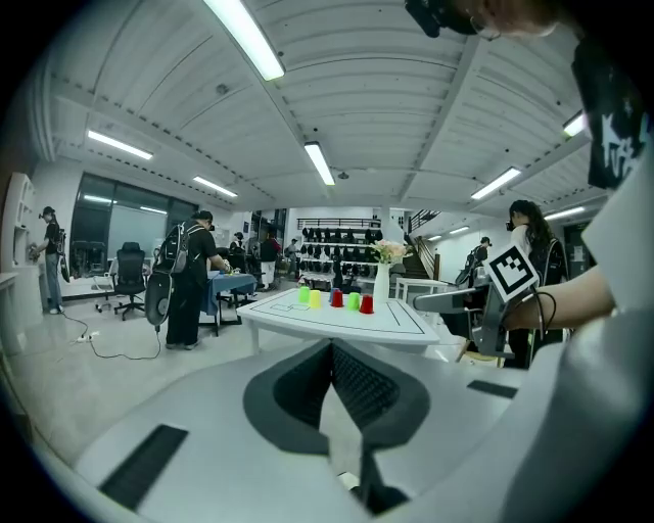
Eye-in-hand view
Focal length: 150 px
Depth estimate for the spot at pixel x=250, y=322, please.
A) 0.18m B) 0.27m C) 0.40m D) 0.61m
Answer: D) 0.61m
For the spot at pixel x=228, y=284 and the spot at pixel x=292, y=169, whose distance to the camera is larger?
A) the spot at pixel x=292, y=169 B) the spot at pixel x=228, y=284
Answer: A) the spot at pixel x=292, y=169
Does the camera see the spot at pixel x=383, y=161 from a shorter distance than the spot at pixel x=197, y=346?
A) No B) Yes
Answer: A) No
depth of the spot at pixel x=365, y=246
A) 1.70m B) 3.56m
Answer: B) 3.56m
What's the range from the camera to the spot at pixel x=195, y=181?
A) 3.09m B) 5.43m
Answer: A) 3.09m
